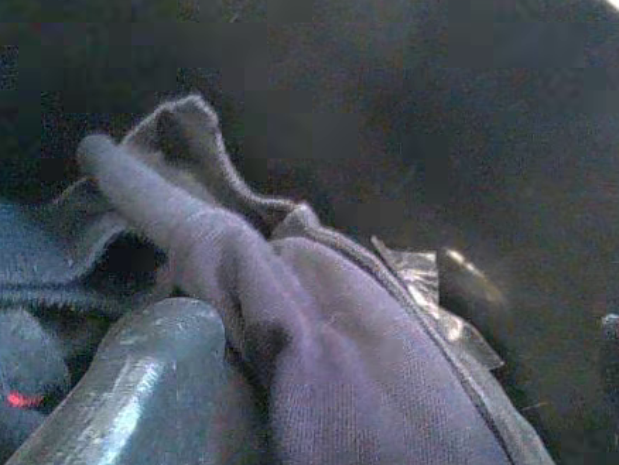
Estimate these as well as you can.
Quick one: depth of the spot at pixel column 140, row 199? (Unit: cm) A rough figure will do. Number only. 16
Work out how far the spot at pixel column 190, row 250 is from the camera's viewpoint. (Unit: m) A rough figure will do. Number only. 0.15
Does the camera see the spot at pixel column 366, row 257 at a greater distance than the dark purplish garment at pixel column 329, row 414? yep
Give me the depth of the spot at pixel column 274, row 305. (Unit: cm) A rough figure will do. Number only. 14
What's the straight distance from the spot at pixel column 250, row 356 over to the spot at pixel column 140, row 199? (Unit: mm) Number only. 56
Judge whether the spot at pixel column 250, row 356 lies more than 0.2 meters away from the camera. nope
